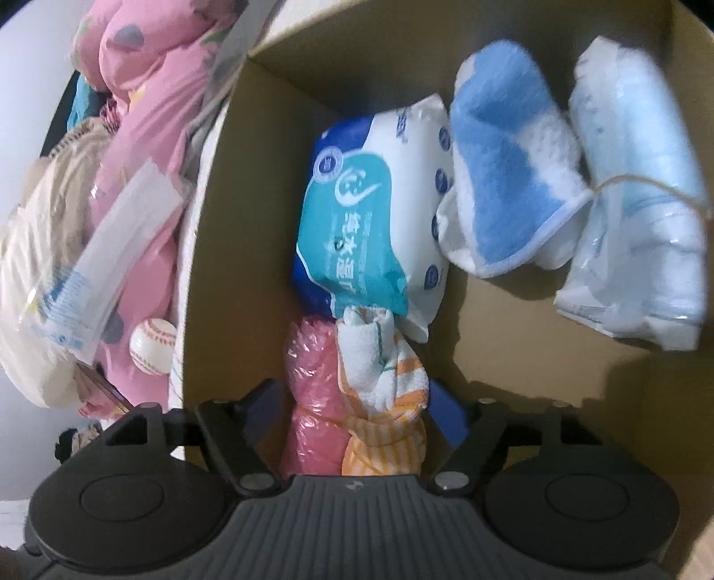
pink plastic-wrapped roll position in the image: <308, 402>
